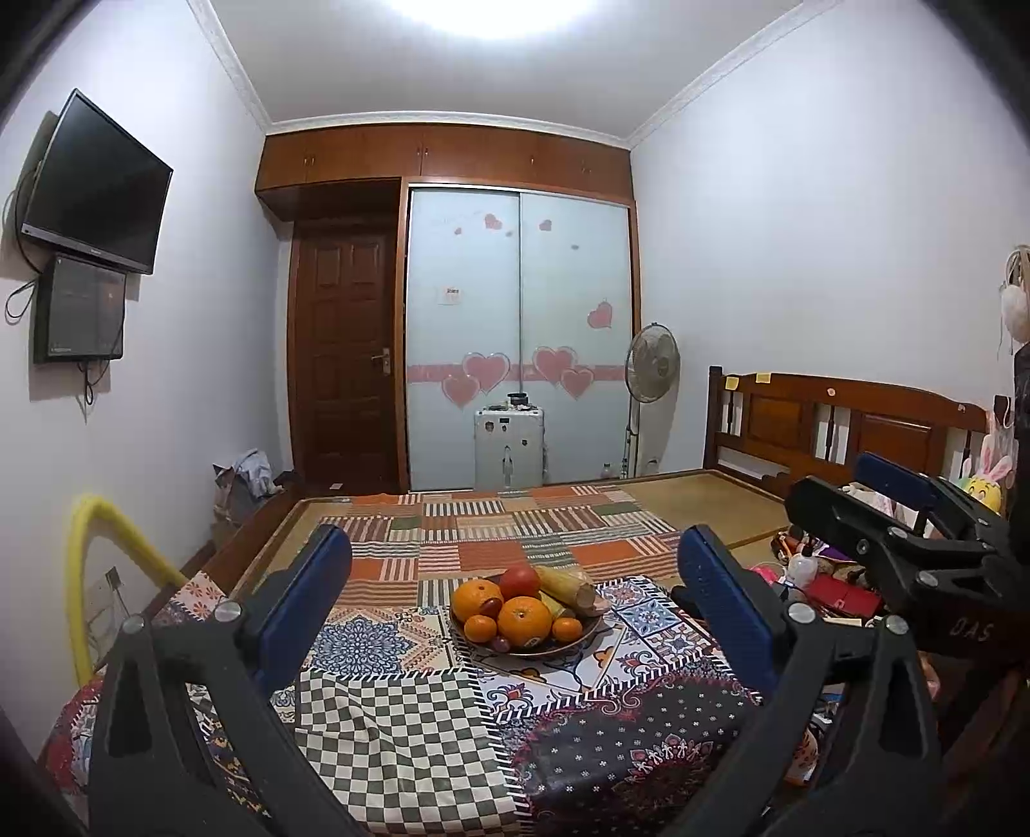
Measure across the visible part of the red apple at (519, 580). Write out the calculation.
Actual span ≈ 5.1 cm
Edges: (498, 583), (540, 578)
Apparent span = √((540 - 498)² + (583 - 578)²) = 42 px
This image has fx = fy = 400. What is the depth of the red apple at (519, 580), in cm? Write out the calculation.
Depth = focal length · actual span / apparent span = 400 · 5.1 / 42 = 48.6 cm
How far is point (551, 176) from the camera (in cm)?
227.8
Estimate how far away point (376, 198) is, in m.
2.312
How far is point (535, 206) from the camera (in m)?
2.304
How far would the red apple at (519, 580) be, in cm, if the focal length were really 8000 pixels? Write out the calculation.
Depth = focal length · actual span / apparent span = 8000 · 5.1 / 42 = 971.4 cm
